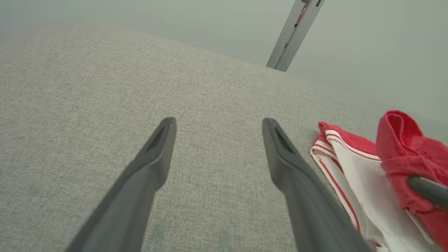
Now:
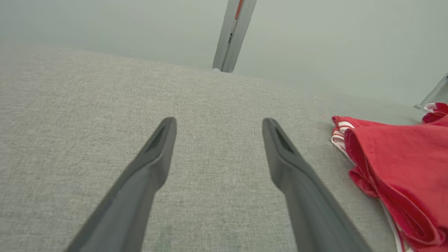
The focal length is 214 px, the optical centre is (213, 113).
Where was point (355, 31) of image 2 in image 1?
[416, 49]
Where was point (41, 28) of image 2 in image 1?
[122, 16]
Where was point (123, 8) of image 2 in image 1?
[195, 5]
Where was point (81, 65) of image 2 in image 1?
[172, 52]
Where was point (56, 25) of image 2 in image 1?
[135, 15]
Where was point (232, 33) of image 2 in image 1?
[289, 39]
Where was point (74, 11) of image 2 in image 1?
[152, 4]
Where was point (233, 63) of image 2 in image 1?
[286, 66]
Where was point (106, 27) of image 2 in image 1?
[177, 21]
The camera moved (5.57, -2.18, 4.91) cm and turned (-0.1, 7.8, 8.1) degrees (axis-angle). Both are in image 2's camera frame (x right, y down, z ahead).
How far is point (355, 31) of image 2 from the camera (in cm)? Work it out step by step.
In image 1: (416, 49)
Lens distortion: too large to triangulate
Depth by eye: about 69.9 cm
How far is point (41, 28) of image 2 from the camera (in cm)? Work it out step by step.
In image 1: (122, 16)
Lens distortion: too large to triangulate
Depth by eye: about 54.4 cm
